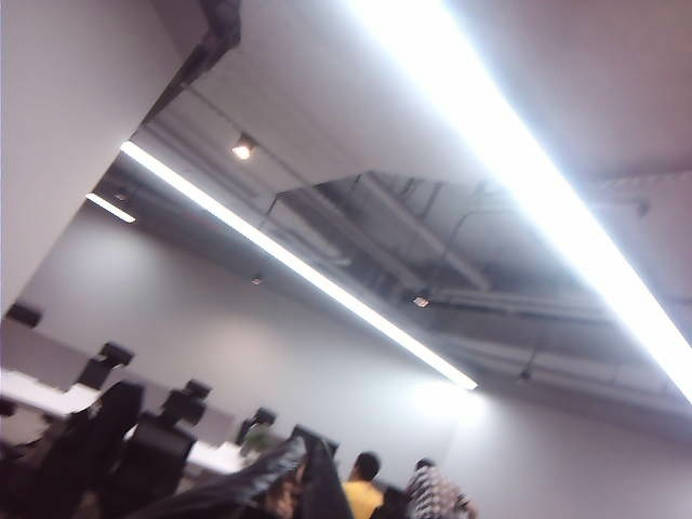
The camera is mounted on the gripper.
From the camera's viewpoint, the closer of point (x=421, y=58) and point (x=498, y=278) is point (x=421, y=58).
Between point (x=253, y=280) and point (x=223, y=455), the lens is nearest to point (x=223, y=455).
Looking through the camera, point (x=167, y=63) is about 2.4m away.
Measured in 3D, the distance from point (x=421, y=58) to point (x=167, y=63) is 1.4m.
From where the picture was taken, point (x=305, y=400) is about 6.0m away.
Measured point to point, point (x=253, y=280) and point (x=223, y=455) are 2.4m apart.
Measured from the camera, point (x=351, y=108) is 2.5m away.
